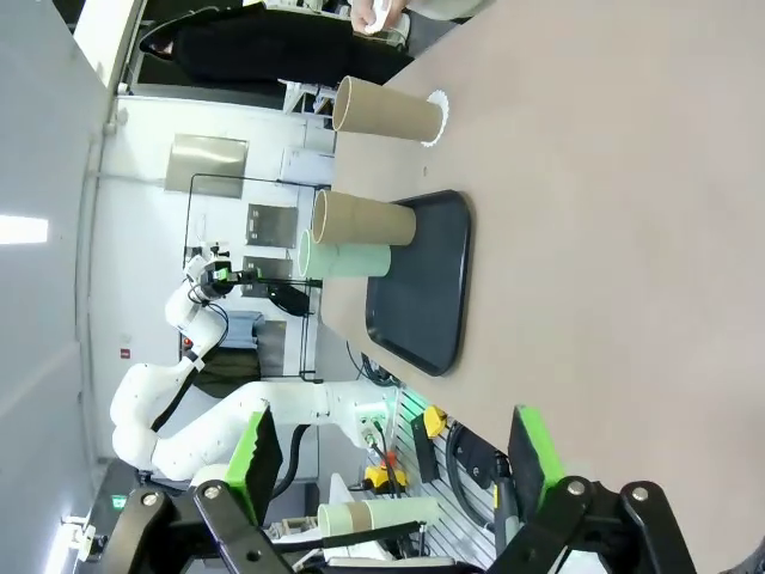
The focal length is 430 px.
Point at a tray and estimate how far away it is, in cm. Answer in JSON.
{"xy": [415, 304], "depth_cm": 69.7}
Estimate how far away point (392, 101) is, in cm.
60.0
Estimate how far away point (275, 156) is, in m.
4.25
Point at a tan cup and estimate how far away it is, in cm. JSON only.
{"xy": [367, 108], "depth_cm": 58.3}
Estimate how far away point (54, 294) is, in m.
2.83
